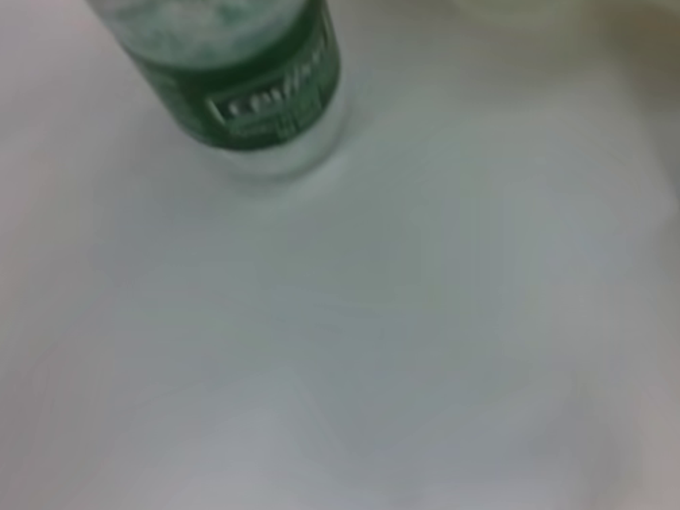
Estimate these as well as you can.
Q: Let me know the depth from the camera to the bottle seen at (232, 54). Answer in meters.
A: 0.214 meters
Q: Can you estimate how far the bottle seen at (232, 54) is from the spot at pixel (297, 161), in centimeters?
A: 6.7 centimeters
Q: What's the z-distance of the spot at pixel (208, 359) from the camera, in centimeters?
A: 27.1 centimeters
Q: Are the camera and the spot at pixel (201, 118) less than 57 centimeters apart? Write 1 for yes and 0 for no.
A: 1
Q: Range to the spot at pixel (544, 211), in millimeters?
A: 271 millimeters
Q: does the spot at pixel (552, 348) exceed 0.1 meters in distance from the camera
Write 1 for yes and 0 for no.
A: 1
